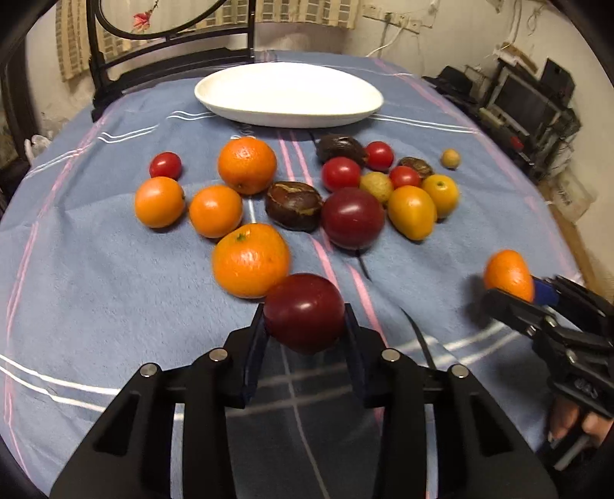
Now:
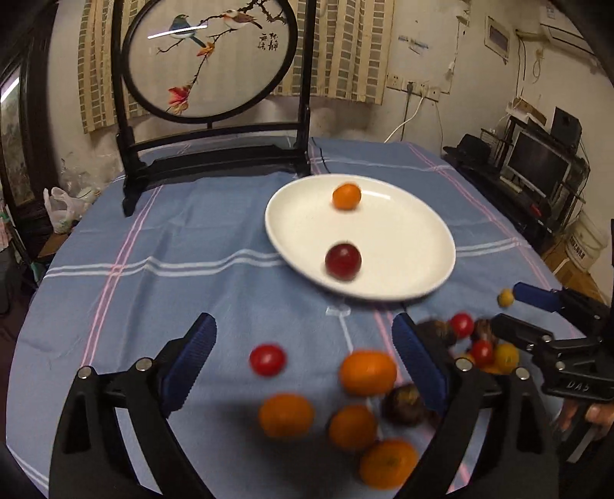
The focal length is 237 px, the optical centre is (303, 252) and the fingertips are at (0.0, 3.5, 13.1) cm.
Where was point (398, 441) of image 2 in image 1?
[262, 224]
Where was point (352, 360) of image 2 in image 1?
[228, 148]
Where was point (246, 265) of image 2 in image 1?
[174, 119]
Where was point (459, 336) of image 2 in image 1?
[373, 157]
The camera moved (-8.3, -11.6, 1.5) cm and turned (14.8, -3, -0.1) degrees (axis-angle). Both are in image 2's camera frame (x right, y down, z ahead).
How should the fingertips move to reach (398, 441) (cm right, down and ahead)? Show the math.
In image 1: (262, 224)
Lens distortion: too large to triangulate
Depth by eye ≈ 11.9 cm
Right of the camera ≈ 6.9 cm
Down from the camera ≈ 13.6 cm
Offset = (right, down, depth) − fingertips = (6.9, 13.6, 11.9) − (0.0, 3.5, 13.1) = (6.9, 10.1, -1.2) cm
If I closed now, would that point be between the fingertips? no
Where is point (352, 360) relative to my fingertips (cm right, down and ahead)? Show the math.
In image 1: (228, 148)
Lens distortion: too large to triangulate
Depth by eye ≈ 16.0 cm
Right of the camera ≈ 3.6 cm
Down from the camera ≈ 8.0 cm
Offset = (right, down, depth) − fingertips = (3.6, 8.0, 16.0) − (0.0, 3.5, 13.1) = (3.6, 4.5, 2.9) cm
If I closed now, would that point be between the fingertips? no
